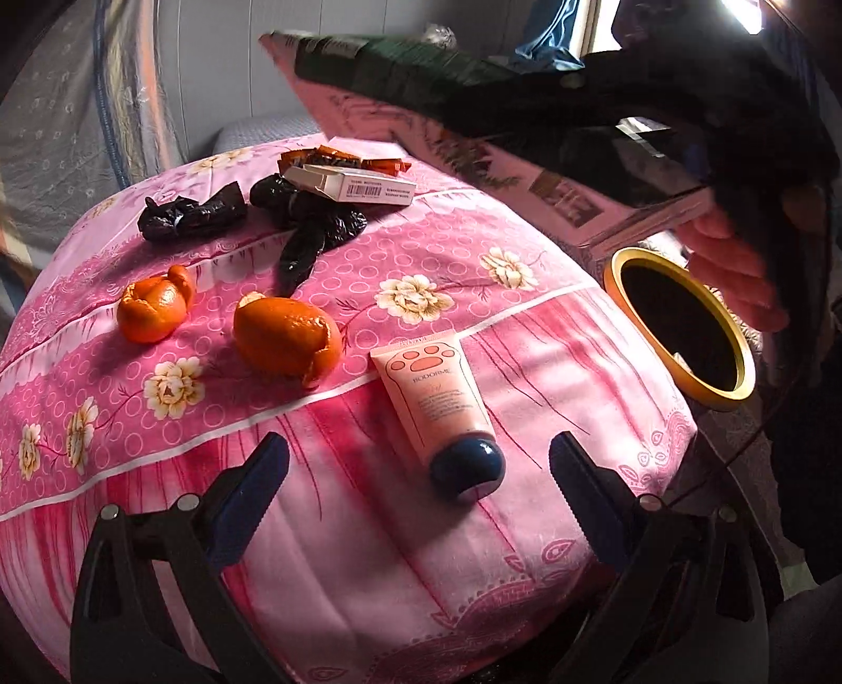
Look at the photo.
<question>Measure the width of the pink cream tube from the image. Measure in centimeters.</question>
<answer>My estimate is 3.7 cm.</answer>
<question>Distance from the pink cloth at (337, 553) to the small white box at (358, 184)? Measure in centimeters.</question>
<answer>That's roughly 25.7 cm.</answer>
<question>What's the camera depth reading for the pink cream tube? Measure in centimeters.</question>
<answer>I'd say 14.3 cm.</answer>
